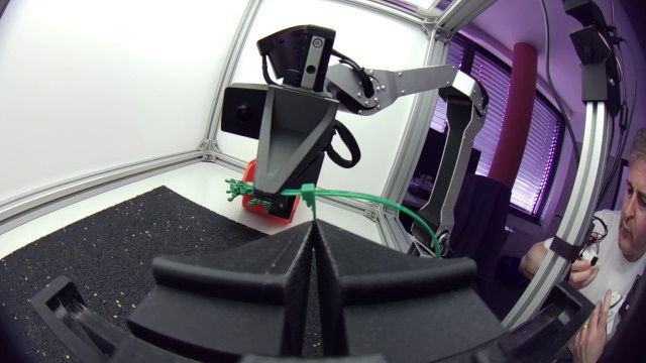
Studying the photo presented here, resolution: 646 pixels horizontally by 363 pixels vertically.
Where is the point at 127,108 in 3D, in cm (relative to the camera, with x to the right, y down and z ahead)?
(-45.5, -13.8, 41.1)

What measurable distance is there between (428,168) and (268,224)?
5.336 ft

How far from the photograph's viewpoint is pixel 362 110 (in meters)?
0.260

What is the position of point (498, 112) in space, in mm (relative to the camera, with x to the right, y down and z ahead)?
(2416, -688, 2222)

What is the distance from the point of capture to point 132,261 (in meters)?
0.235

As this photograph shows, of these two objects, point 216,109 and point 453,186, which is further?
point 216,109

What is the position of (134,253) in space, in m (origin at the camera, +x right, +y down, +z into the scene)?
(-0.273, 0.136, 0.251)

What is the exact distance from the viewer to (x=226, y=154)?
2.797 ft

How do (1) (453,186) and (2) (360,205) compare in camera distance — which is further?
(2) (360,205)

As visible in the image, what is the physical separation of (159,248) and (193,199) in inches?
9.11

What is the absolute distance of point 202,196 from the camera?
1.780 ft

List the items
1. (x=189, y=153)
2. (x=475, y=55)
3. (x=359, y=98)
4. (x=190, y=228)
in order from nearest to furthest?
(x=359, y=98) < (x=190, y=228) < (x=189, y=153) < (x=475, y=55)

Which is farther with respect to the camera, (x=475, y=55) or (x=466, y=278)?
(x=475, y=55)

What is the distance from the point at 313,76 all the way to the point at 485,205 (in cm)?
110.8

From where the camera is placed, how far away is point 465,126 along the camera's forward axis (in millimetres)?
339

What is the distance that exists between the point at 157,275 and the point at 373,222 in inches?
30.60

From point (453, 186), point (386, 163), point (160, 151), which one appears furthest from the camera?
point (386, 163)

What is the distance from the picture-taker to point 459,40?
7.043 feet

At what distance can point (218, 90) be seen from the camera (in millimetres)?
789

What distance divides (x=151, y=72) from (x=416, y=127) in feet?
2.755

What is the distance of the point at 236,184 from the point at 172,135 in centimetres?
37.2

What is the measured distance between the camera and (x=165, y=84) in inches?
20.41

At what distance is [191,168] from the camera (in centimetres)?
69.3
